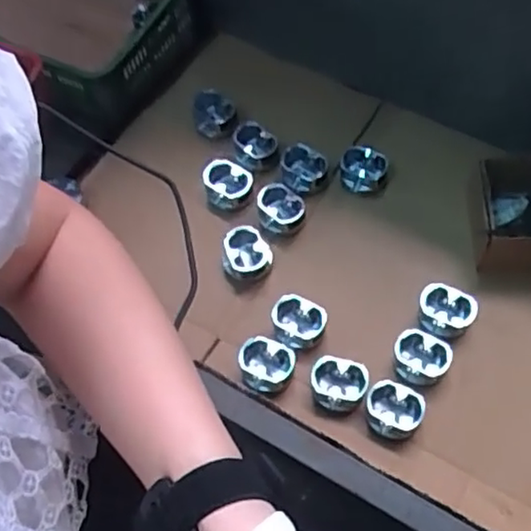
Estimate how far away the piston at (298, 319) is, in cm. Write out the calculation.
Edges: (270, 321), (327, 321)
True size ≈ 8.4 cm
Size in pixels = 327 − 270 = 57 px
Focal length ≈ 640 px
Distance from the camera = focal length × true size / size in pixels = 640 × 8.4 / 57 = 94.3 cm
